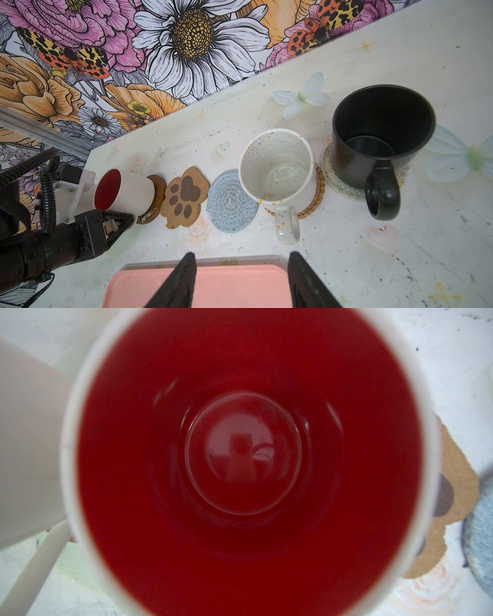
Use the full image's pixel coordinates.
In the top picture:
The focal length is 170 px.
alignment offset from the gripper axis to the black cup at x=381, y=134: right: 19 centimeters, then up: 2 centimeters
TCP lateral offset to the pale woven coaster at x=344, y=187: right: 15 centimeters
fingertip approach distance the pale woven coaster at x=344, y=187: 14 centimeters
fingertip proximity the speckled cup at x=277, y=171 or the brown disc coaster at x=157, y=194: the speckled cup
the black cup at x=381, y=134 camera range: 23 centimeters
